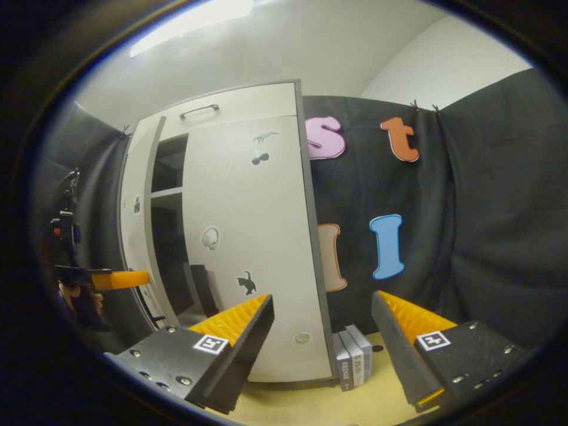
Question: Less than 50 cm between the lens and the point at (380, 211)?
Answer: nope

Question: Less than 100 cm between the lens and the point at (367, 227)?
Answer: yep

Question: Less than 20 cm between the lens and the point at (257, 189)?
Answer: nope

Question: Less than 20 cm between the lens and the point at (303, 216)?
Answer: nope

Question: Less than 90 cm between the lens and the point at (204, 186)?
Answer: yep

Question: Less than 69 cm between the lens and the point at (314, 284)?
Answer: yep

